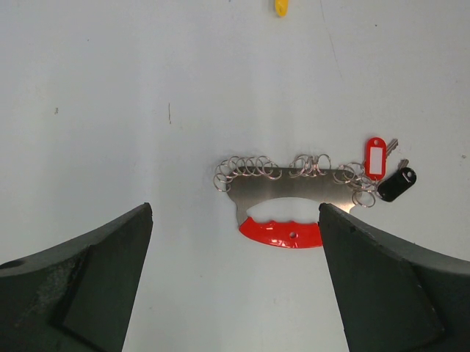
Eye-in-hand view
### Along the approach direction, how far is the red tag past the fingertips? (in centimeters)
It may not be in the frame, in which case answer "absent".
13.8

